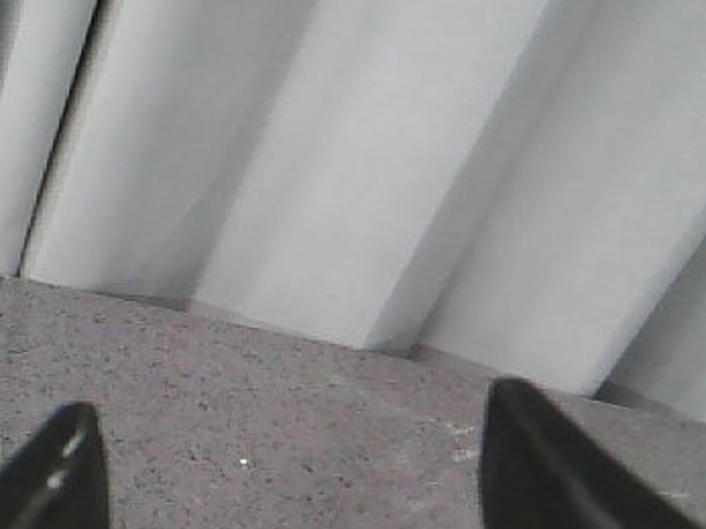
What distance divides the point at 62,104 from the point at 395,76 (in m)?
0.197

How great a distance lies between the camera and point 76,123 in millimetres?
574

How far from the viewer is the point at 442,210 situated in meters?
0.628

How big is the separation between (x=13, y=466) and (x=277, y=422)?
20.82 inches

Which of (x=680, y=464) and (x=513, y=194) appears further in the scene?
(x=680, y=464)

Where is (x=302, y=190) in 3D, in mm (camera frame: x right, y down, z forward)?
(-33, -48, 648)

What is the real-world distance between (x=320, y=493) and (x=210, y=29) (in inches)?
10.77

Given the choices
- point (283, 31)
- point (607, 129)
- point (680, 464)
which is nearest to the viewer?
point (283, 31)

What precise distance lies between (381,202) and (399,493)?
0.176 m

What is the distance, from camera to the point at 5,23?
545mm

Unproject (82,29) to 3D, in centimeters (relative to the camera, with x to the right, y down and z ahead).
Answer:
(-15.0, -13.0, 54.1)

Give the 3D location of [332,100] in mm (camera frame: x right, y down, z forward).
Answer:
(-12, -101, 610)

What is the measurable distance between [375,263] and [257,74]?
0.147m

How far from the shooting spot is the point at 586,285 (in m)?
0.693

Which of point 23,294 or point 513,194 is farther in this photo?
point 513,194

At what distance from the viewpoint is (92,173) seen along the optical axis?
1.940 ft

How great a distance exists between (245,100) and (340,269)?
5.21 inches

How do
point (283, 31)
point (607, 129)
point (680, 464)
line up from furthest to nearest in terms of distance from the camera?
point (680, 464) → point (607, 129) → point (283, 31)

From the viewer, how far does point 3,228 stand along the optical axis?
0.612 metres

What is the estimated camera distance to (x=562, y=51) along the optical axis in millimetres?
585

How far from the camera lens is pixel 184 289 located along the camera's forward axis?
2.293ft

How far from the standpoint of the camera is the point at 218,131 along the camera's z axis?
0.618 meters

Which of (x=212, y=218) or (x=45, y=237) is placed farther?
(x=212, y=218)
